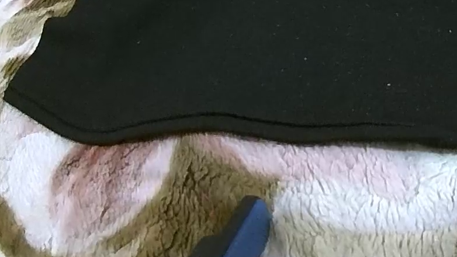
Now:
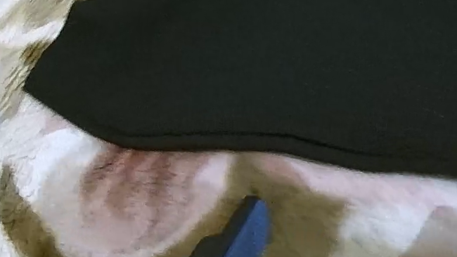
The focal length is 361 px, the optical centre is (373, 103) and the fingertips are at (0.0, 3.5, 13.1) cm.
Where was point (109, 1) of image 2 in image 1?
[82, 16]
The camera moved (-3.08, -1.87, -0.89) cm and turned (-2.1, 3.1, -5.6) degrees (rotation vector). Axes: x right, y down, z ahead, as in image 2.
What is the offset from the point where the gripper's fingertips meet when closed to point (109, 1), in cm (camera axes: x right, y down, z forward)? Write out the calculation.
Match in image 1: (82, 16)
Lens distortion: too large to triangulate
Depth by eye: about 16.0 cm
Right of the camera: about -15.1 cm
Down from the camera: about -5.9 cm
Offset = (right, down, depth) - fingertips = (-15.1, -5.9, 16.0) - (0.0, 3.5, 13.1) = (-15.1, -9.4, 2.9) cm
Between the fingers? no
